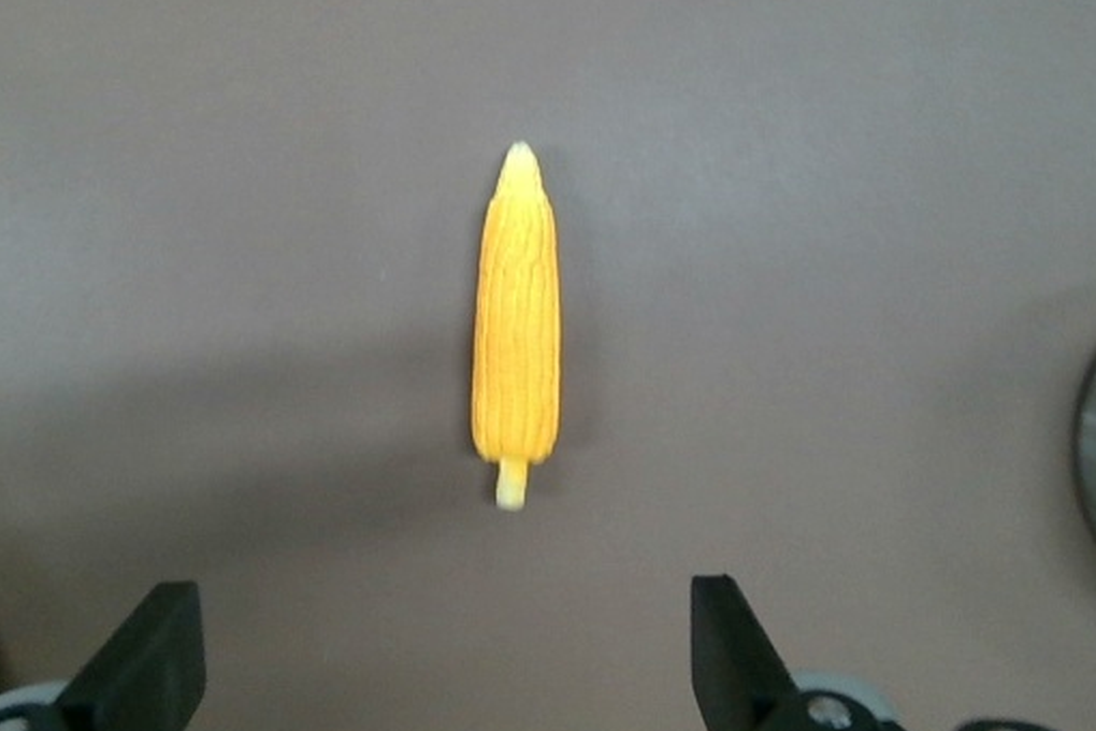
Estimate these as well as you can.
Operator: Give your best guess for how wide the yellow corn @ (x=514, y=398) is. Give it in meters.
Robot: Best guess: 0.048 meters.
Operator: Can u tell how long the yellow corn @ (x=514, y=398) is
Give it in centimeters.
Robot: Roughly 20.9 centimeters at its longest.
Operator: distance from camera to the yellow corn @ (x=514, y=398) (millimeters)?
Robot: Maybe 469 millimeters.
